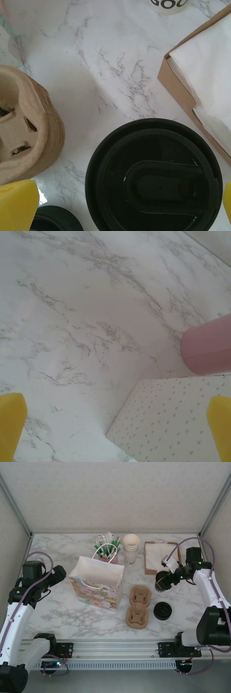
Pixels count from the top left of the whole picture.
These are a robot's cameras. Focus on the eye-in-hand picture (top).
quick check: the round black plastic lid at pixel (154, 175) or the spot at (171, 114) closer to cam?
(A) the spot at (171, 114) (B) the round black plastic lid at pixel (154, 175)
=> B
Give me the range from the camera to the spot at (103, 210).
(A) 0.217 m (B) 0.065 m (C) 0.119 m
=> C
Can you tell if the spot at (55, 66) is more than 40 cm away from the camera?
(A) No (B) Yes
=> A
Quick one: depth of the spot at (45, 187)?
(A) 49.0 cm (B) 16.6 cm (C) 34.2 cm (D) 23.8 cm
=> D
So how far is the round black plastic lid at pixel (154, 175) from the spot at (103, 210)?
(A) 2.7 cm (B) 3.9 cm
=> B
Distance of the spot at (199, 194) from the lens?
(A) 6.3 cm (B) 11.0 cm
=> B
